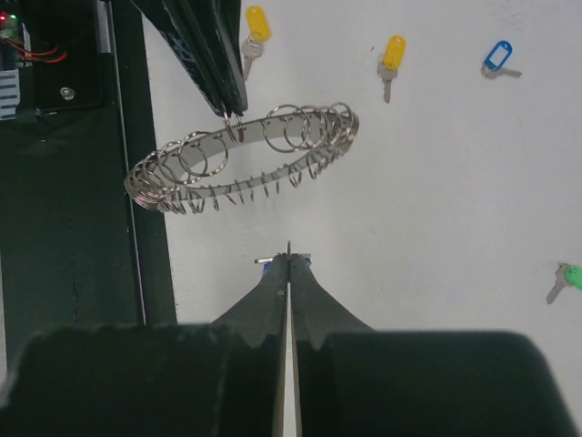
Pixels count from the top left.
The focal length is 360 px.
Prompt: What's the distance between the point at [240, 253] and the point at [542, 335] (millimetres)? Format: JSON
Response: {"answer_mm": 364}

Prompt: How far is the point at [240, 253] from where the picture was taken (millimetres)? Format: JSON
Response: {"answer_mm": 389}

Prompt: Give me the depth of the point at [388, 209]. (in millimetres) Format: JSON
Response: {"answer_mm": 413}

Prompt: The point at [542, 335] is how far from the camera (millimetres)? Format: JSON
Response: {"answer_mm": 411}

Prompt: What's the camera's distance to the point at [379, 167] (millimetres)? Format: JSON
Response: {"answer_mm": 418}

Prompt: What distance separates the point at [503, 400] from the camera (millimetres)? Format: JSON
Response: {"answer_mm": 30}

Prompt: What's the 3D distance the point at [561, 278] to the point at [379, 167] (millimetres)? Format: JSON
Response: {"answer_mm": 256}

